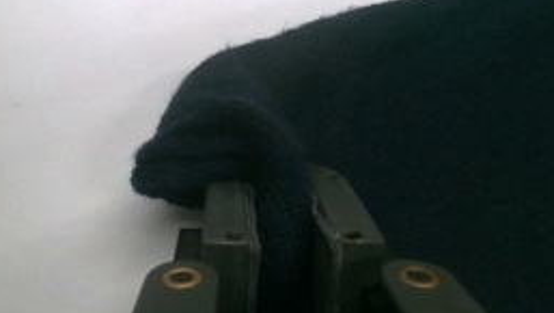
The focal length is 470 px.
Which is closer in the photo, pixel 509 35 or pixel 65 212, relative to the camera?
pixel 65 212

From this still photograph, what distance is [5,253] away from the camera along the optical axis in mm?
100

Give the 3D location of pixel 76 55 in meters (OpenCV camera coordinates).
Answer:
(-0.060, -0.030, 0.134)

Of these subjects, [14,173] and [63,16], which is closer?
[14,173]

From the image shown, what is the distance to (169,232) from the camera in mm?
101

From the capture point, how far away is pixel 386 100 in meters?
0.12

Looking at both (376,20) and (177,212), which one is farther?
(376,20)

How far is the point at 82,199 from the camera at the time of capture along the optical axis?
11.1cm

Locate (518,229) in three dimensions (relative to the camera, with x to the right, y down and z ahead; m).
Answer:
(0.050, 0.016, 0.103)

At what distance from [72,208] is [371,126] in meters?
0.07

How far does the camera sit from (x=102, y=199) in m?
0.11

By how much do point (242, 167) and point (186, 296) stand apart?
3.4cm

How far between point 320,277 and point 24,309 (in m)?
0.07

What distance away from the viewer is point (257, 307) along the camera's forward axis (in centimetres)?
8.1

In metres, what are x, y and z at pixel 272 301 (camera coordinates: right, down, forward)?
(-0.001, 0.025, 0.082)

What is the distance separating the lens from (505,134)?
121 mm

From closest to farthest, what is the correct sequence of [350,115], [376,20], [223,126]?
[223,126], [350,115], [376,20]

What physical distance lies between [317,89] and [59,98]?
0.232 ft

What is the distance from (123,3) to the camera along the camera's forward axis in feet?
0.49

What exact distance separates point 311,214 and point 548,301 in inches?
1.99

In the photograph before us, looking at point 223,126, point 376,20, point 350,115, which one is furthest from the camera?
point 376,20

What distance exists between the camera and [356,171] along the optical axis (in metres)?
0.11

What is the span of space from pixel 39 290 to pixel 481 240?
0.10 m
